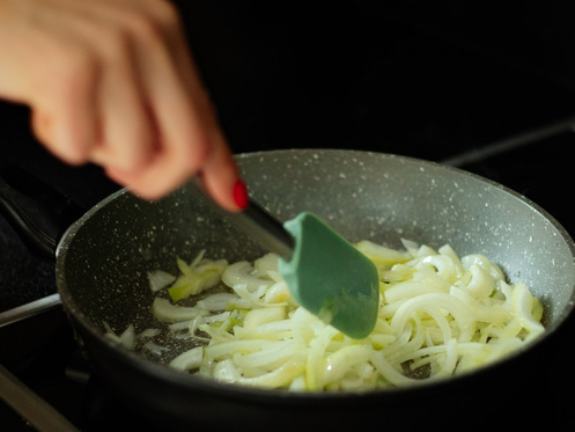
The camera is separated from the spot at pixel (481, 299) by 80.6 centimetres.
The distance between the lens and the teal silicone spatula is 73.0 centimetres.
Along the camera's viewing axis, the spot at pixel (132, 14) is 58.0 centimetres out.
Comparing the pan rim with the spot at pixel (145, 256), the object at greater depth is the spot at pixel (145, 256).
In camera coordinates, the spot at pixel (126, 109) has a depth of 57.3 centimetres.
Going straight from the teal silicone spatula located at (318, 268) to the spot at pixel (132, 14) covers 20.5 centimetres.
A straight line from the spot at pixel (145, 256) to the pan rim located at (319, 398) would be 27.0 centimetres long.
